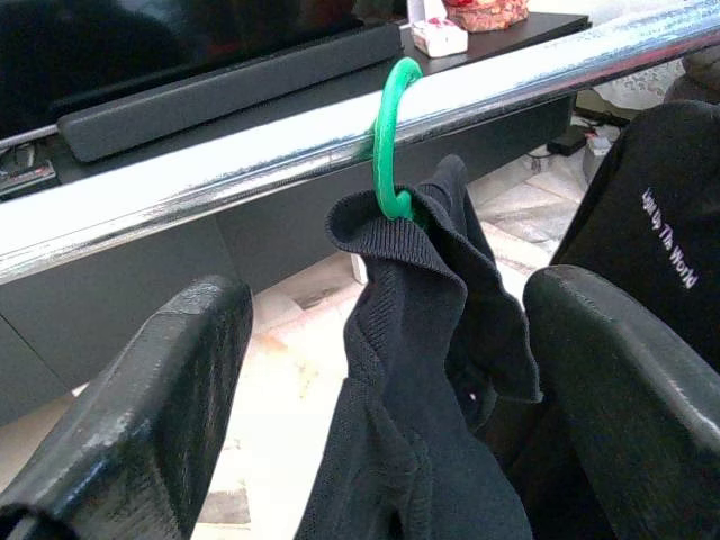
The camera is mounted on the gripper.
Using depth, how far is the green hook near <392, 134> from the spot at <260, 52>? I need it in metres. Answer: 0.948
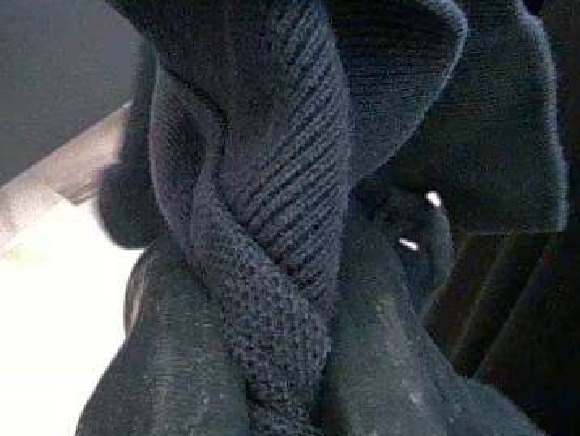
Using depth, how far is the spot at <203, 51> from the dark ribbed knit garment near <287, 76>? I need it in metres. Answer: 0.011
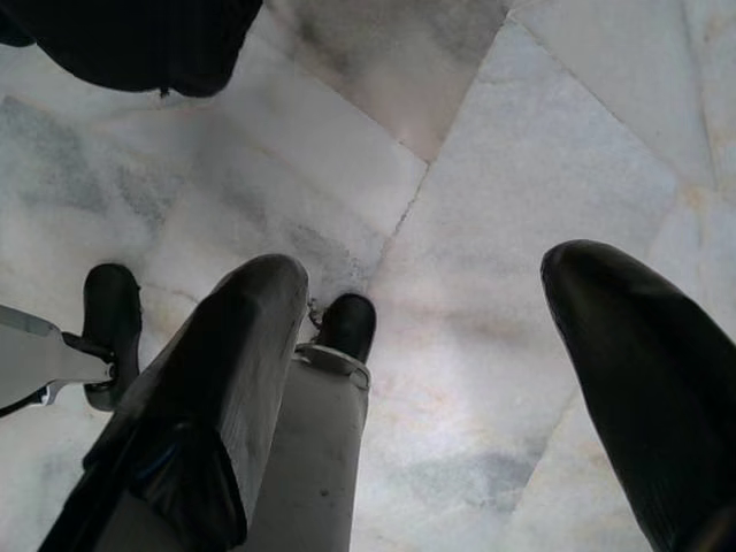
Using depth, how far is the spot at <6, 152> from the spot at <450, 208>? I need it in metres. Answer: 0.556
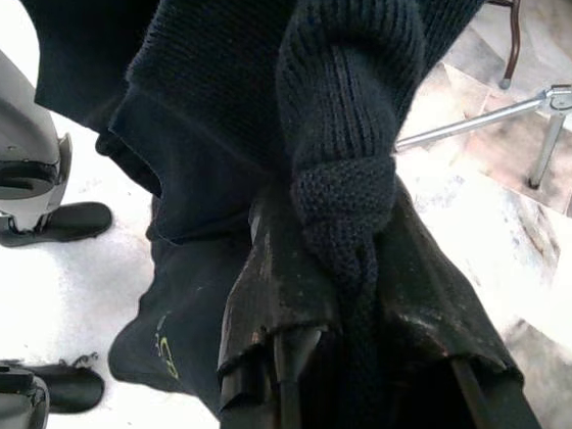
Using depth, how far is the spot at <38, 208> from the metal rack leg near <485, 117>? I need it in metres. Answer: 0.809
